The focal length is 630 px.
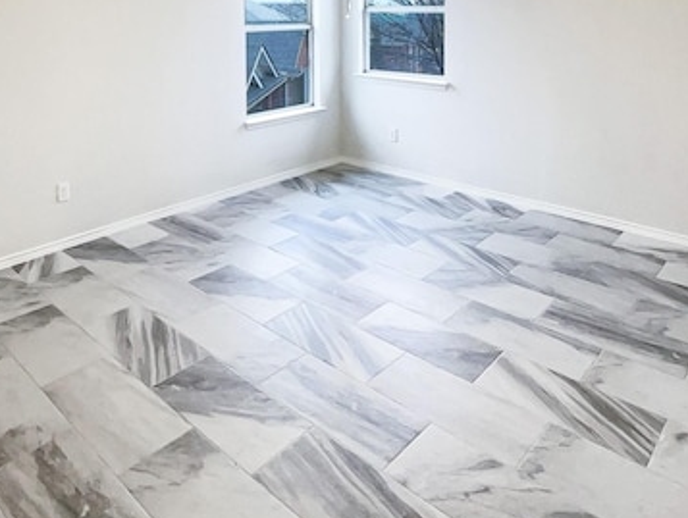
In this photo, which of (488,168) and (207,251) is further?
(488,168)

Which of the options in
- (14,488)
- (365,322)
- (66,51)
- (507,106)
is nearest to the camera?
(14,488)

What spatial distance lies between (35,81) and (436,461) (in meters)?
3.15

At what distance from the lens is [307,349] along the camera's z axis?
2.92 metres

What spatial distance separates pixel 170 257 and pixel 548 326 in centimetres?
224

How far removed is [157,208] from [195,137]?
614mm

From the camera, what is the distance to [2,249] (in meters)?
3.77

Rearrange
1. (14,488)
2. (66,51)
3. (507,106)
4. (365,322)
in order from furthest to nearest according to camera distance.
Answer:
(507,106) > (66,51) > (365,322) > (14,488)

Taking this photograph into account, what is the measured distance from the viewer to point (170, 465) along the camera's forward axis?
2.20 meters

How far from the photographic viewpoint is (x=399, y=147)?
18.1ft

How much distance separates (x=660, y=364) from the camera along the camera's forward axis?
279 centimetres

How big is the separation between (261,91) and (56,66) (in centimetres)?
188

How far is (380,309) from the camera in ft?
10.8

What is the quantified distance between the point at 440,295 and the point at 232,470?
1629 millimetres

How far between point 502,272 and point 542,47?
180cm

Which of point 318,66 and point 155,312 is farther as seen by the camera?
point 318,66

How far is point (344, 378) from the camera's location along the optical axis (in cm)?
270

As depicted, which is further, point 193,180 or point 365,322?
point 193,180

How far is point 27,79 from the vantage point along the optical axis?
3.66m

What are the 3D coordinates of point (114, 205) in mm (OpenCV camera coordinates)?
(-1581, -377, 4307)

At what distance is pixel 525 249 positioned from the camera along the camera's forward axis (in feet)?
13.3

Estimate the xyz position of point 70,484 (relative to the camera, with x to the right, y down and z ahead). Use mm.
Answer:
(-889, 725, 2099)

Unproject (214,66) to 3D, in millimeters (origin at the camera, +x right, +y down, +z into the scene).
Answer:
(-981, -1464, 4674)
